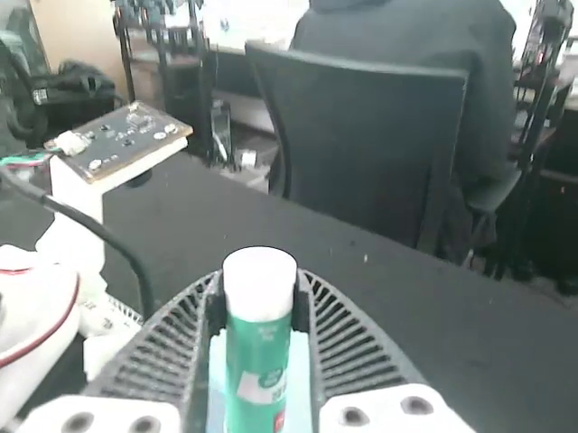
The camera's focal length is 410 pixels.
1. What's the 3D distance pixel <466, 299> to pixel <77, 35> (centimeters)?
Roughly 227.1 centimeters in a straight line.
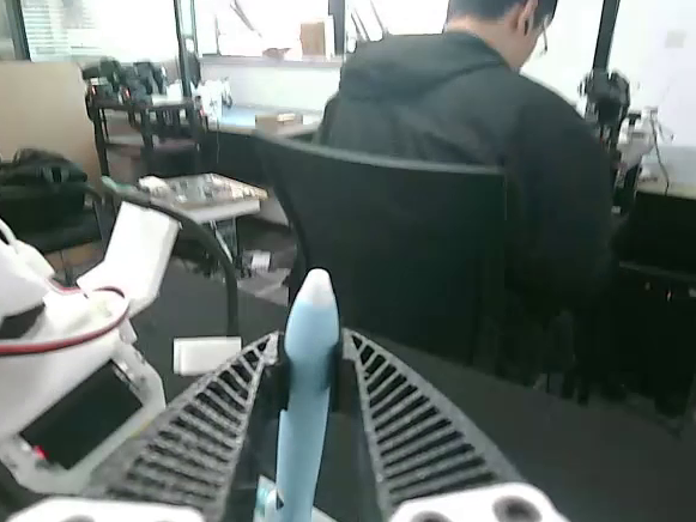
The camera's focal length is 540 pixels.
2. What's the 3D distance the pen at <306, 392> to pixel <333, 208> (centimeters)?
Roughly 74.6 centimeters in a straight line.
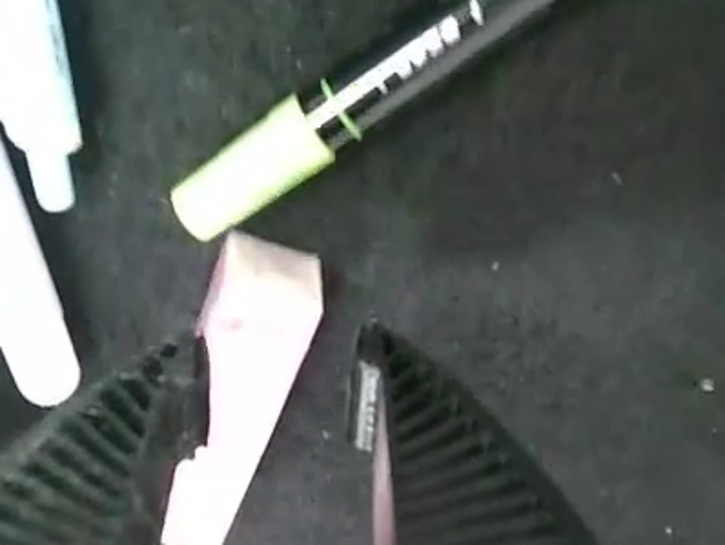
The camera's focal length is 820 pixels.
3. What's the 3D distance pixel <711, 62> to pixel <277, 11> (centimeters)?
Roughly 6.5 centimeters in a straight line.
